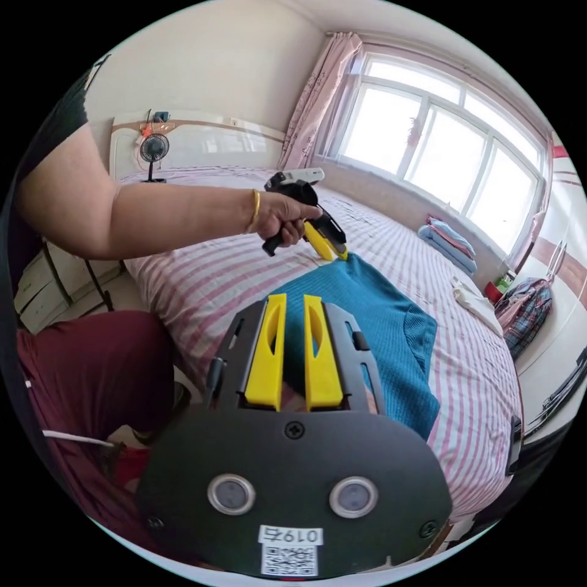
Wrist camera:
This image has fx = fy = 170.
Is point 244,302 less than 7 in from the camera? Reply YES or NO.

NO

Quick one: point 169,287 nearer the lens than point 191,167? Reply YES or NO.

YES

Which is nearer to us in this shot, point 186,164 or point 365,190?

point 186,164

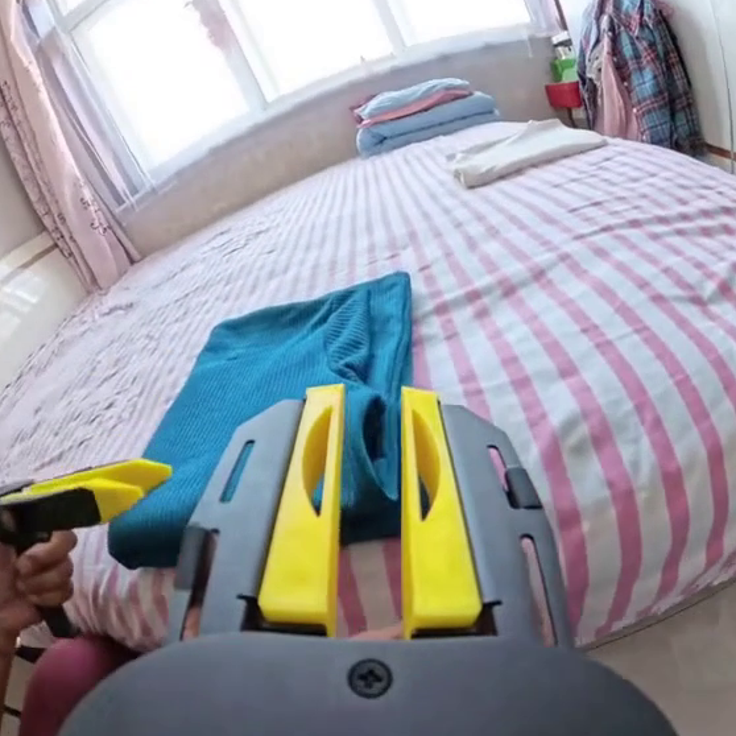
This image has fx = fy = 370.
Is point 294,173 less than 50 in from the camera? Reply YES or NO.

NO

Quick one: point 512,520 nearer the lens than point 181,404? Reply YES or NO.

YES

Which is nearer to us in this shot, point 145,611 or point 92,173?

point 145,611

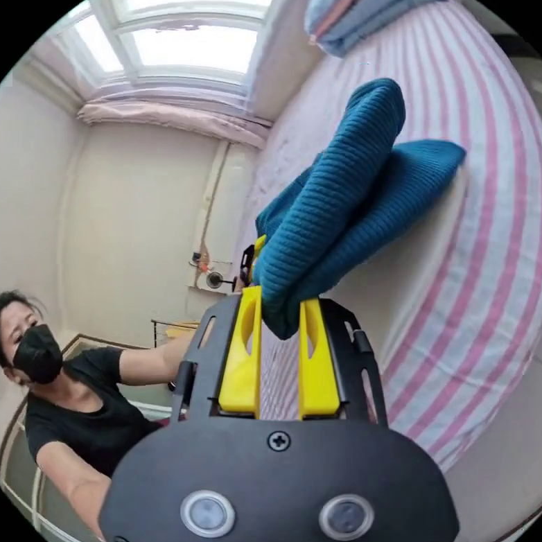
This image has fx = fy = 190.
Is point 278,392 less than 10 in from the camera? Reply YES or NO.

NO

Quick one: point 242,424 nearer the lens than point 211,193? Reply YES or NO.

YES

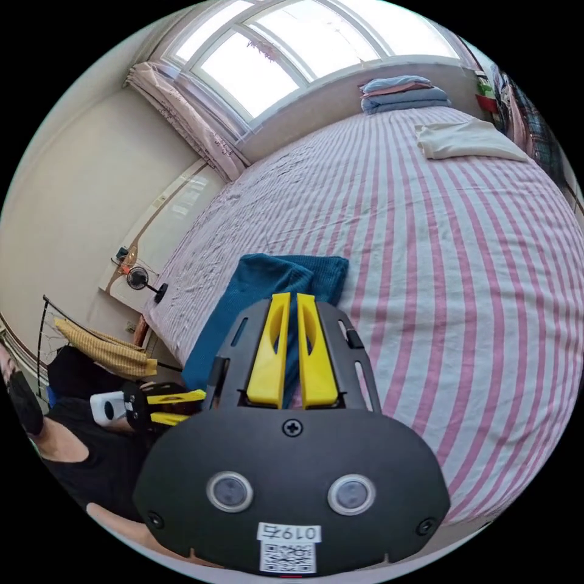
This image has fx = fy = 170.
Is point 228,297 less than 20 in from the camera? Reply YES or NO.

YES

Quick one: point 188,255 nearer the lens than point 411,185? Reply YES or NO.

NO

